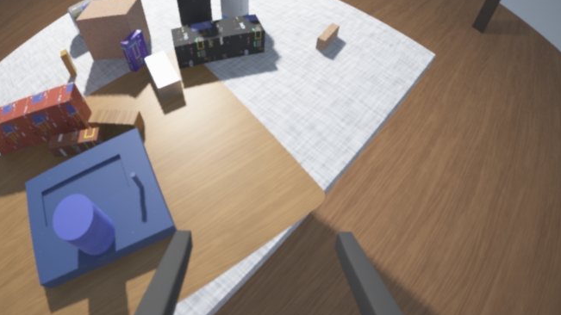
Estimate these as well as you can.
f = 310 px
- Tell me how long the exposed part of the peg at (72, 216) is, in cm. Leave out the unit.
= 6
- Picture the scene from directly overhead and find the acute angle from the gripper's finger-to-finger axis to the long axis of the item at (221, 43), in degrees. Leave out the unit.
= 16
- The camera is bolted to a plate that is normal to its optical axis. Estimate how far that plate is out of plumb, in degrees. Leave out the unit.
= 58
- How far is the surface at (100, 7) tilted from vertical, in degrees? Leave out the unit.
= 90
